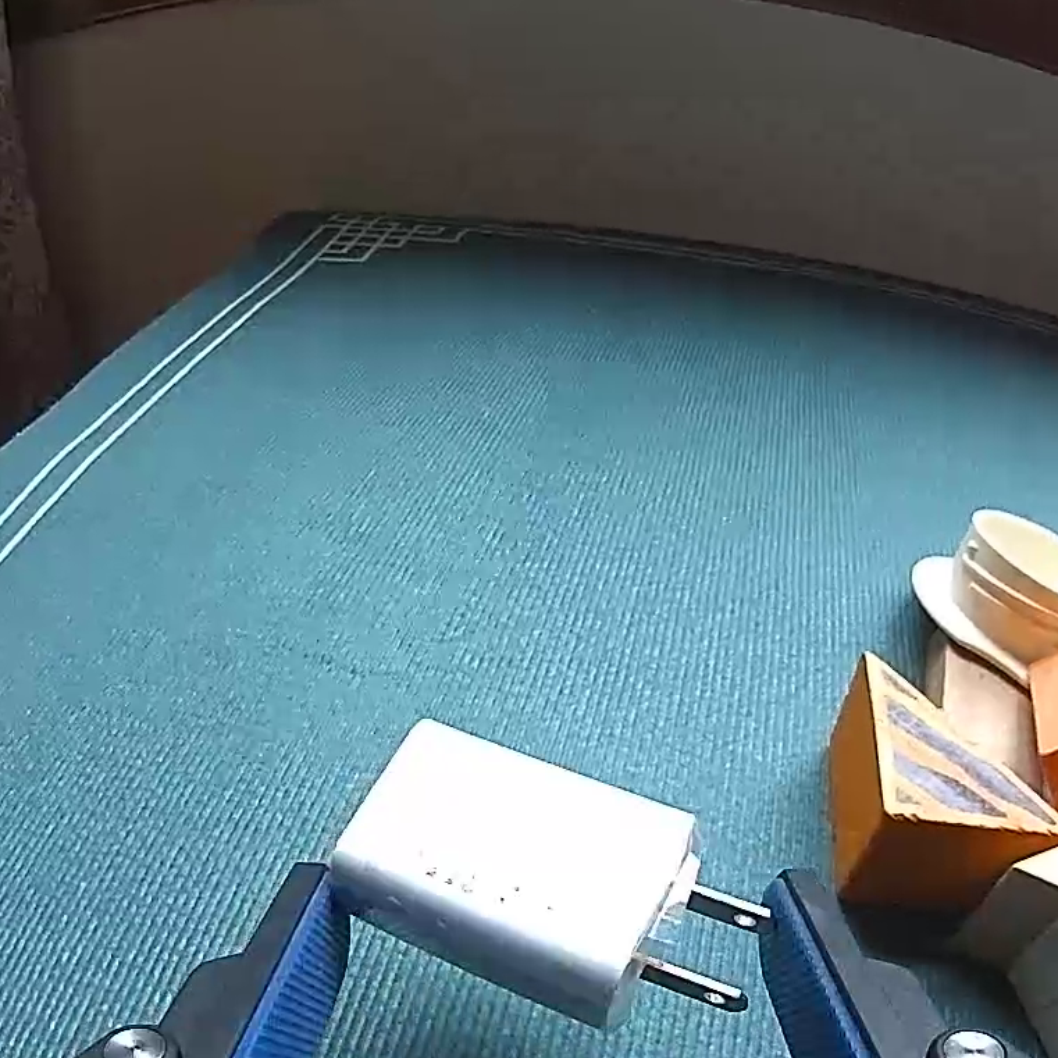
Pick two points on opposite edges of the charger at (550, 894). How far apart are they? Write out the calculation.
Real size ≈ 3.0 cm
Opposite edges: (516, 991), (592, 779)
Size in pixels = √((592 − 516)² + (991 − 779)²) = 225 px
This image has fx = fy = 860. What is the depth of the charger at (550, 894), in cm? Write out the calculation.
Distance = focal length × real size / size in pixels = 860 × 3.0 / 225 = 11.5 cm
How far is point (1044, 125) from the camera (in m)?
0.346
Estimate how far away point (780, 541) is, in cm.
24.2
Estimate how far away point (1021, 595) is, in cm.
18.3
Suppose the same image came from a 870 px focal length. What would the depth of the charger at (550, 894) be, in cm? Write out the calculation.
Distance = focal length × real size / size in pixels = 870 × 3.0 / 225 = 11.6 cm
